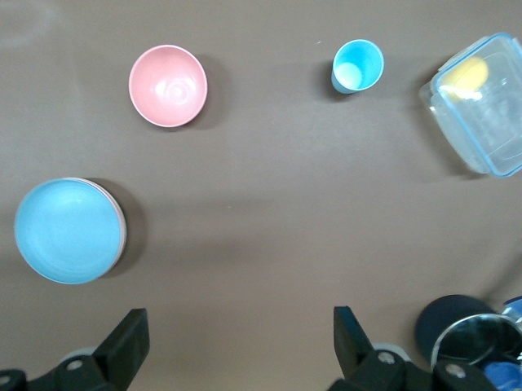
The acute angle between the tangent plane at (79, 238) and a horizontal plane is 3 deg.
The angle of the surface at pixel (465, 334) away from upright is 86 deg.
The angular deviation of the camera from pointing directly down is 6 deg.
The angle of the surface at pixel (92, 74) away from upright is 90 deg.
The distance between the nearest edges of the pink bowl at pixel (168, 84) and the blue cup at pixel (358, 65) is 219 mm.
